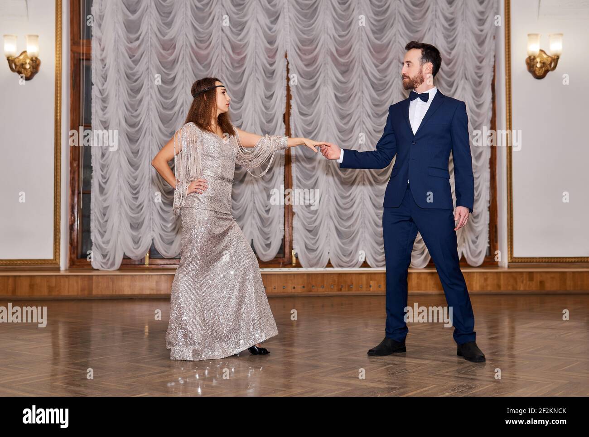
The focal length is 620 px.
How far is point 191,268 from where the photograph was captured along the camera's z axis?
3586 millimetres

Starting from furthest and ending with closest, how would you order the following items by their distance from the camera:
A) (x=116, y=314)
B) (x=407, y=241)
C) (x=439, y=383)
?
(x=116, y=314) → (x=407, y=241) → (x=439, y=383)

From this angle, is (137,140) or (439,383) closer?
(439,383)

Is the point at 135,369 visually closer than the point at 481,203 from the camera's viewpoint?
Yes

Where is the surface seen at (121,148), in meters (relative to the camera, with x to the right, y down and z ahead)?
(-1.96, -0.79, 7.00)

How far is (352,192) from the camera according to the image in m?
7.30

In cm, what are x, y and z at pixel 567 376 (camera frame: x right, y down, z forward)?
(130, 75, 294)

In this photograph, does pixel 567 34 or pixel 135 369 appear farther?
pixel 567 34

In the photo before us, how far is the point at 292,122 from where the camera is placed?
7.27m

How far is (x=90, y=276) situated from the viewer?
260 inches

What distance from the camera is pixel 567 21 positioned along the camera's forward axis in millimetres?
7469

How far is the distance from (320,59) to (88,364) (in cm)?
498

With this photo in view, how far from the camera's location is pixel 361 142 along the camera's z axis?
734cm

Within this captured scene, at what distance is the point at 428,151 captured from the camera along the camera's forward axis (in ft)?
11.2

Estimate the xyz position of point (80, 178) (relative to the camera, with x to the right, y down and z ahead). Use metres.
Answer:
(-2.50, -0.47, 7.21)

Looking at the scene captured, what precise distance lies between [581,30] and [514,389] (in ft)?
20.4

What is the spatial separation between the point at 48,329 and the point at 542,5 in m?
6.56

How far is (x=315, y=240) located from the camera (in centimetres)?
722

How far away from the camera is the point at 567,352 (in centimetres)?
361

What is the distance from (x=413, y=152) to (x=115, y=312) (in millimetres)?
3347

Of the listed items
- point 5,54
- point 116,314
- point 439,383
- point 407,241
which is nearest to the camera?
point 439,383

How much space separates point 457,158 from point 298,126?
4.00 meters

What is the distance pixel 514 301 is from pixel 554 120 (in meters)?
2.45
